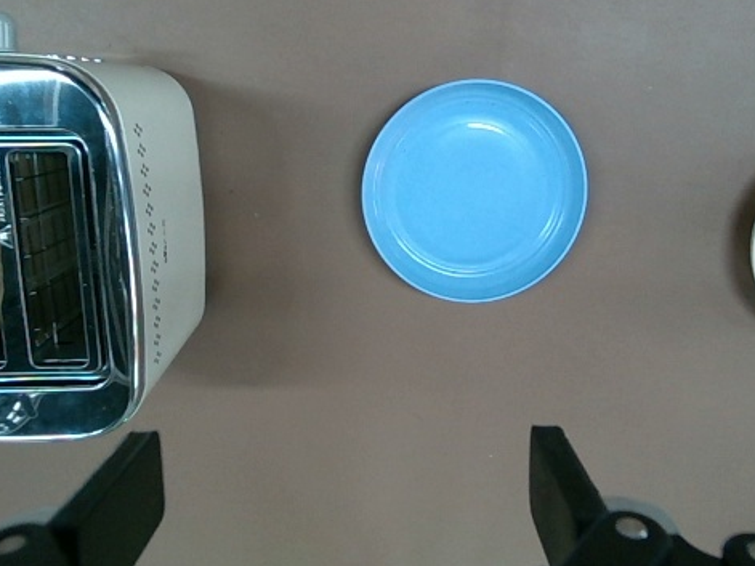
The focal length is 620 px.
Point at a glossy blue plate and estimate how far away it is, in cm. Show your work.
Location: (473, 190)
Opposite edges: (361, 190), (587, 190)
Apparent size = 587 - 361 = 226 px
True size: about 20.1 cm
Distance = focal length * true size / apparent size = 620 * 20.1 / 226 = 55.1 cm
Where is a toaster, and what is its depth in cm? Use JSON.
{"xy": [32, 246], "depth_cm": 39.2}
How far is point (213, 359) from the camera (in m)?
0.59
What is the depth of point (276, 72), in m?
0.54
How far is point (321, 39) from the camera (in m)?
0.54
